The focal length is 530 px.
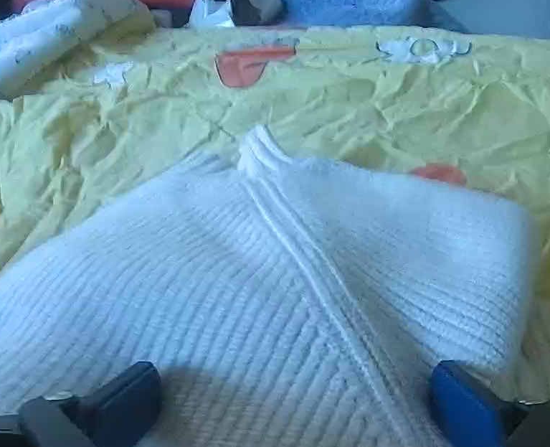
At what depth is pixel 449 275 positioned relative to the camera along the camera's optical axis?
0.169 m

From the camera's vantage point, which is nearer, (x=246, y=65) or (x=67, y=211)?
(x=67, y=211)

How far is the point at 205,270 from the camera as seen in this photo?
0.582 ft

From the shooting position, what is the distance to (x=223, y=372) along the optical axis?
13.0 centimetres

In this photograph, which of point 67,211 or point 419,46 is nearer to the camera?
point 67,211

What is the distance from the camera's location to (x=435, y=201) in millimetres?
221

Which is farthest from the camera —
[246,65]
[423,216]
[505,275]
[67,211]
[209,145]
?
[246,65]

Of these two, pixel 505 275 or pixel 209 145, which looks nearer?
pixel 505 275

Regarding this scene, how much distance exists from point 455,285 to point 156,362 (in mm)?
94

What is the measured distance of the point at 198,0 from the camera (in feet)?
2.638

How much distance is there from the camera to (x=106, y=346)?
0.131 meters

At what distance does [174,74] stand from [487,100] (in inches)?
12.20

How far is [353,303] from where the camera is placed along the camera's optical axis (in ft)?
0.509

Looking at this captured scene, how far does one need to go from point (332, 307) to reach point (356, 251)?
3.7cm

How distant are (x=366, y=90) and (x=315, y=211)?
0.272 metres

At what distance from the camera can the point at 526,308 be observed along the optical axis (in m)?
0.150

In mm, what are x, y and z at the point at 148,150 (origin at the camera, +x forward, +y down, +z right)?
(427, -60, -103)

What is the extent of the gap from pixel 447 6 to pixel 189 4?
1.005m

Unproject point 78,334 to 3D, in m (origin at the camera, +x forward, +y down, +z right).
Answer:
(0.133, 0.029, -0.052)

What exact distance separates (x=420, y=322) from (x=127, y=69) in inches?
19.95

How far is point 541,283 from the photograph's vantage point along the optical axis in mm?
239

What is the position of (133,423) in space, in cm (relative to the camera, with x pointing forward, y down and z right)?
(10.5, 4.2, -3.0)

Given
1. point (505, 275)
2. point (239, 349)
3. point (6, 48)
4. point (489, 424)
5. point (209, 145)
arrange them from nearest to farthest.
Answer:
point (489, 424)
point (239, 349)
point (505, 275)
point (209, 145)
point (6, 48)
